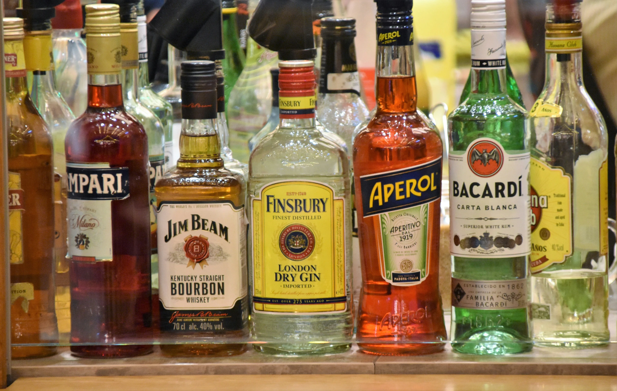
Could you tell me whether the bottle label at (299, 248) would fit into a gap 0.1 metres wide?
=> Yes
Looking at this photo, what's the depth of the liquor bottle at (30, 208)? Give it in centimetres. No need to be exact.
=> Somewhere near 112 centimetres.
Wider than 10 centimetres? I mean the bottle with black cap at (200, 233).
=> No
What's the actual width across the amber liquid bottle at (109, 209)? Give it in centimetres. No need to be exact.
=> It measures about 7 centimetres.
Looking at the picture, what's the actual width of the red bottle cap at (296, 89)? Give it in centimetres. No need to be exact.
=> Best guess: 3 centimetres.
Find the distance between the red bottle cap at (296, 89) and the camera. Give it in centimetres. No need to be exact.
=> The camera is 109 centimetres from the red bottle cap at (296, 89).
